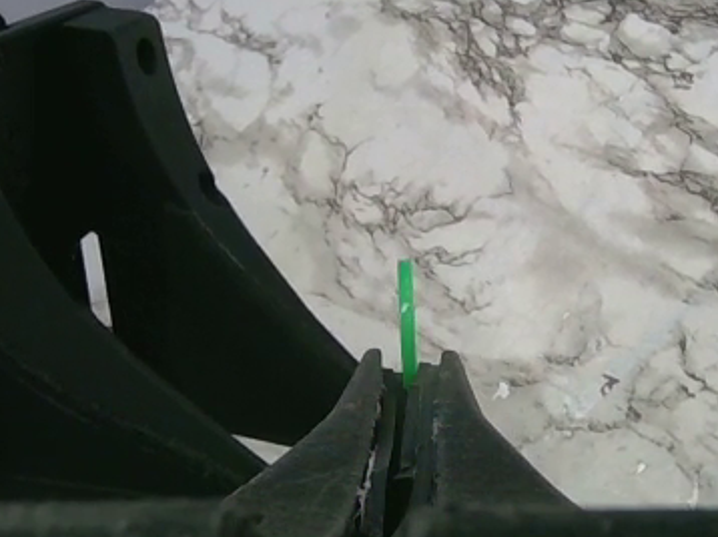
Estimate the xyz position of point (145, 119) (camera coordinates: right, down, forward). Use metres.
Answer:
(-0.044, -0.031, 0.171)

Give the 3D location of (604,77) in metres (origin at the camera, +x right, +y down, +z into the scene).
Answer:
(0.131, -0.102, 0.407)

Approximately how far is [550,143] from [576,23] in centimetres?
8.9

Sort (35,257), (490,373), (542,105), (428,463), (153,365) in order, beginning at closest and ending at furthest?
(428,463) → (35,257) → (153,365) → (490,373) → (542,105)

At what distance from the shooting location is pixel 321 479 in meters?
0.09

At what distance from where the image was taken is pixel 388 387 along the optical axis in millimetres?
123

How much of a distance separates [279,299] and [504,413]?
0.571 ft

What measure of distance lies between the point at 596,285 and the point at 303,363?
0.20 meters

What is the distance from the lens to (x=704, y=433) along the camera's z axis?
288 millimetres

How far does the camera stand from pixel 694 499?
277mm

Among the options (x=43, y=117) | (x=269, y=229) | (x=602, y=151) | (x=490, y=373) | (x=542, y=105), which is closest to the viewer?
(x=43, y=117)

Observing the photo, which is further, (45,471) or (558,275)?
(558,275)

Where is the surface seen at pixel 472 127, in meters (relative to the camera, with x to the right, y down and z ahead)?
(0.063, -0.078, 0.430)

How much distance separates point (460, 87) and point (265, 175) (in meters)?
0.13

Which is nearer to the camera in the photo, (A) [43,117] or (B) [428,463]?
(B) [428,463]

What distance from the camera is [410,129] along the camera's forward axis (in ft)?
1.48

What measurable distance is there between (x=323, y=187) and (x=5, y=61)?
306mm

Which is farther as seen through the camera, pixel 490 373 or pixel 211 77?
pixel 211 77

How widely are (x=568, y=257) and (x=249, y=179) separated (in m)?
0.21

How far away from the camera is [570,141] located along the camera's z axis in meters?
0.39

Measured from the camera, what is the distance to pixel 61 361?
13.4 cm

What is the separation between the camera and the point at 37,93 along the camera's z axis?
164mm

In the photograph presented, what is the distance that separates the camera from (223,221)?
18.5 cm
